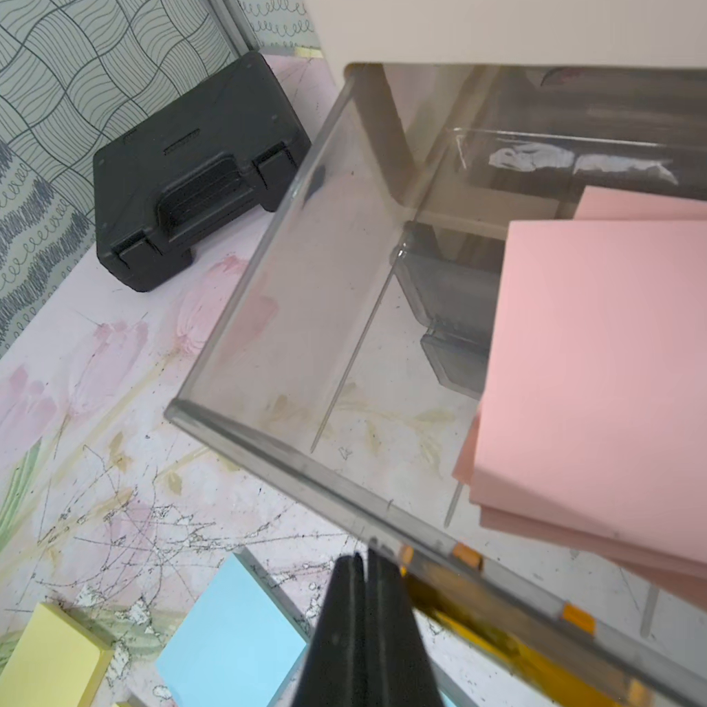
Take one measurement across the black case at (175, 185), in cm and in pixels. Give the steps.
Actual size ≈ 22.5 cm
Opposite edges: (96, 237), (293, 110)
Size in the image = √((293 - 96)² + (237 - 110)²) = 234 px
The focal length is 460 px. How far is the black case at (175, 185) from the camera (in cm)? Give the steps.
Distance = focal length · actual size / size in the image = 460 · 22.5 / 234 = 44.2 cm
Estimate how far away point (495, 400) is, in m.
0.113
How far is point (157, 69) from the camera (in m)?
0.622
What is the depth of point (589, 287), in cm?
11.6
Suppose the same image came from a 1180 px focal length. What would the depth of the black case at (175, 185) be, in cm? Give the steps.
Distance = focal length · actual size / size in the image = 1180 · 22.5 / 234 = 113.5 cm
